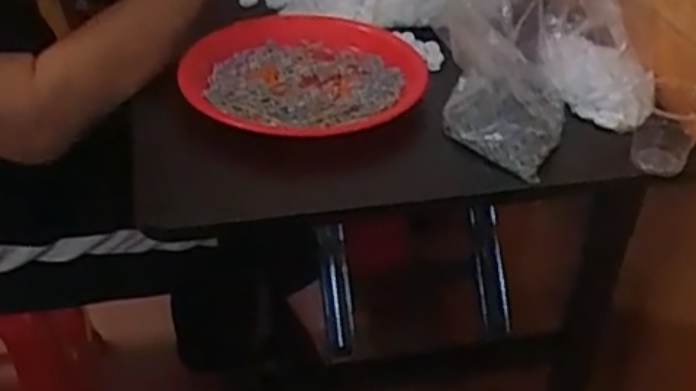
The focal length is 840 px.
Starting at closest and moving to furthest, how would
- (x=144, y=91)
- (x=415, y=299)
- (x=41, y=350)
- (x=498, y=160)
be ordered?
1. (x=498, y=160)
2. (x=144, y=91)
3. (x=415, y=299)
4. (x=41, y=350)

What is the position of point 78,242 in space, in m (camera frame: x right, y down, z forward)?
(-0.320, 0.056, 1.005)

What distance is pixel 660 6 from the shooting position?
0.836 meters

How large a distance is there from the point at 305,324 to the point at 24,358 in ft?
1.259

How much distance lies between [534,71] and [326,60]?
0.231 m

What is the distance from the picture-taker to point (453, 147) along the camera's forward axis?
2.690 ft

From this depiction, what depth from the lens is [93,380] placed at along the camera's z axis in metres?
1.306

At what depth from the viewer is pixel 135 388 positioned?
51.44 inches

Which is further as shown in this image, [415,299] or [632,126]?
[415,299]

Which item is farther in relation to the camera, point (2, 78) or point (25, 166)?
point (25, 166)

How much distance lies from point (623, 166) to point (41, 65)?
0.565 meters

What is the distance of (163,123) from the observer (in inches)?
31.83

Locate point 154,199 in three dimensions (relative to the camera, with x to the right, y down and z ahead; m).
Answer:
(-0.208, 0.005, 0.908)

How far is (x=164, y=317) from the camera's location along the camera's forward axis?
1433 millimetres

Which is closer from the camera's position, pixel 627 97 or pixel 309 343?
pixel 627 97

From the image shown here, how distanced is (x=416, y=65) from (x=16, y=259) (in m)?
0.503

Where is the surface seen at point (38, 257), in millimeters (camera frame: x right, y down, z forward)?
(-355, 71, 971)

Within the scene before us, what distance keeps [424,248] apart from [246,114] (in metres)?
0.256

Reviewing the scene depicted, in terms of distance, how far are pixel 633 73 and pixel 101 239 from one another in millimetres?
632

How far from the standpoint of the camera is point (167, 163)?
0.855 m

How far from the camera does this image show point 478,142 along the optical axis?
2.472ft

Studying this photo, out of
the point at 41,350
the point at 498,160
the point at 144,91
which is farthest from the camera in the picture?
the point at 41,350

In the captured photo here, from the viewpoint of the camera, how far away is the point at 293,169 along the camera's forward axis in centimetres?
80.6
